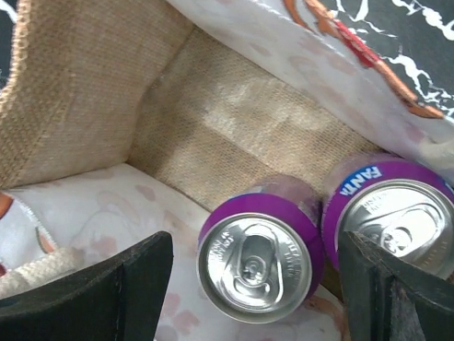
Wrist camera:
What's the camera depth reading for the can near (254, 277)? -> About 162 mm.
